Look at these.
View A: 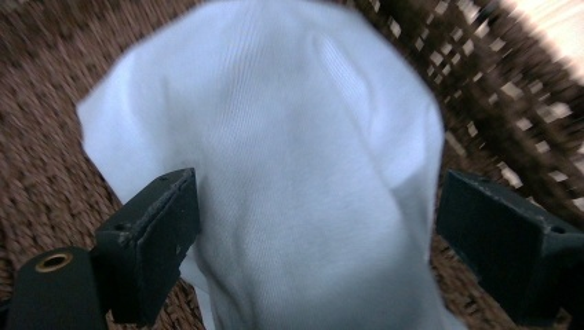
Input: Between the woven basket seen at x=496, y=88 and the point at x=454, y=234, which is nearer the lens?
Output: The closer one is the point at x=454, y=234.
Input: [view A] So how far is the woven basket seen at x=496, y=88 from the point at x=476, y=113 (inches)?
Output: They're about 0.7 inches apart.
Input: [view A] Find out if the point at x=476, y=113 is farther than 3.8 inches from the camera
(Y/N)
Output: Y
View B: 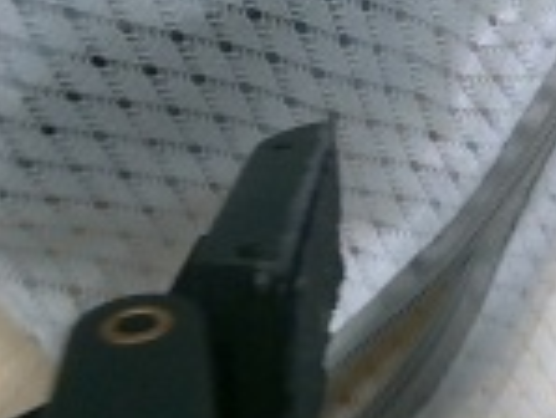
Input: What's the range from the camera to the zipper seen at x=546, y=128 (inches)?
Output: Close to 6.3 inches.
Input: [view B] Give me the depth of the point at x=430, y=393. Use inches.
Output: Looks like 5.8 inches.
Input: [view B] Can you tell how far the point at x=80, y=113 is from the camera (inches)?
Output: I'd say 5.5 inches.
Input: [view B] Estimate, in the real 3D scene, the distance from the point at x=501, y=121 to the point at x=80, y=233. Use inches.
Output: It's about 3.2 inches.
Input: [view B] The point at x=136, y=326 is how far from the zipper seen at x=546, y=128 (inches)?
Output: Somewhere around 4.4 inches.
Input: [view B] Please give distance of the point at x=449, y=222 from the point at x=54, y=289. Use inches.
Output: I get 2.8 inches.
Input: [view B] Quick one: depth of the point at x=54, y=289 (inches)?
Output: Around 5.9 inches.
